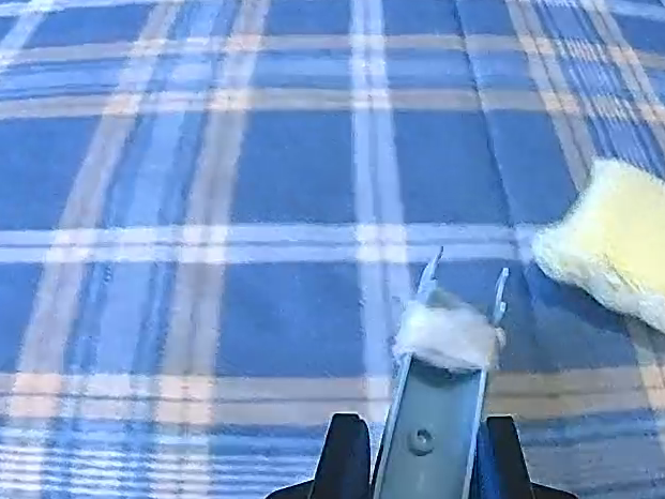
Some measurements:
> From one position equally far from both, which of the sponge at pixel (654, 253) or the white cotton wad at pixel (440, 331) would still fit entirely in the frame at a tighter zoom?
the white cotton wad
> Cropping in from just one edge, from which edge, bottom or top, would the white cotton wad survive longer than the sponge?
top
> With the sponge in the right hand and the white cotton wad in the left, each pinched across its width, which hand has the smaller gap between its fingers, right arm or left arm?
left arm
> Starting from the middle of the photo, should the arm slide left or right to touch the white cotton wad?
right
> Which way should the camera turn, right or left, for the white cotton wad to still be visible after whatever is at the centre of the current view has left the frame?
right
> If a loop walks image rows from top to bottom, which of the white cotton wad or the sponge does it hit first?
the sponge
